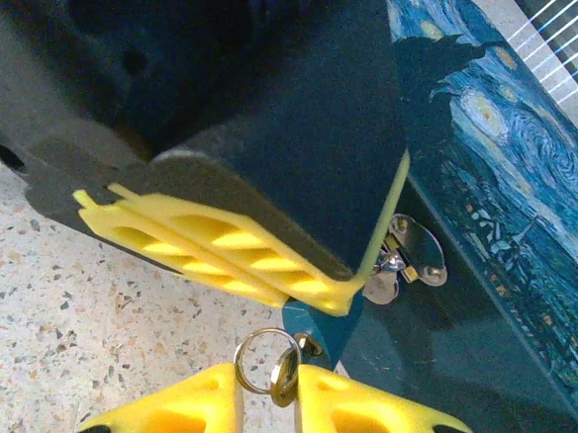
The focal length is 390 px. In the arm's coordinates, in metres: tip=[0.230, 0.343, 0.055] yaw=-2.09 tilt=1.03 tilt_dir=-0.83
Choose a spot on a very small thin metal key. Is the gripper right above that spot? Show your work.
Very small thin metal key: at (284, 381)
Where the gripper would land: (263, 386)
Offset right in the picture ≈ 0.006 m
Offset up in the picture ≈ 0.002 m
Picture right, in the arm's axes = (cos(yaw), sin(yaw)) = (cos(-2.09), sin(-2.09)) = (-0.496, -0.868)
Picture up, in the arm's axes = (-sin(yaw), cos(yaw)) = (0.868, -0.496)
Move = offset right * picture right + offset up * picture up = 0.006 * (-0.496, -0.868) + 0.002 * (0.868, -0.496) = (-0.001, -0.006) m
Goal = tip + move = (0.230, 0.343) + (-0.001, -0.006) = (0.229, 0.337) m
Distance to move = sqrt((-0.001)^2 + (-0.006)^2) = 0.006 m
Lined up (within 0.02 m)? 0.006 < 0.02, so yes
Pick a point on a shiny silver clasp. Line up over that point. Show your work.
Shiny silver clasp: at (415, 247)
Where the gripper would land: (263, 386)
Offset right in the picture ≈ 0.037 m
Offset up in the picture ≈ 0.037 m
Picture right, in the arm's axes = (cos(yaw), sin(yaw)) = (cos(-2.09), sin(-2.09)) = (-0.496, -0.868)
Picture up, in the arm's axes = (-sin(yaw), cos(yaw)) = (0.868, -0.496)
Move = offset right * picture right + offset up * picture up = 0.037 * (-0.496, -0.868) + 0.037 * (0.868, -0.496) = (0.014, -0.050) m
Goal = tip + move = (0.230, 0.343) + (0.014, -0.050) = (0.244, 0.293) m
Distance to move = sqrt(0.014^2 + (-0.050)^2) = 0.052 m
Lined up to begin with (within 0.02 m)? 0.052 >= 0.02, so no
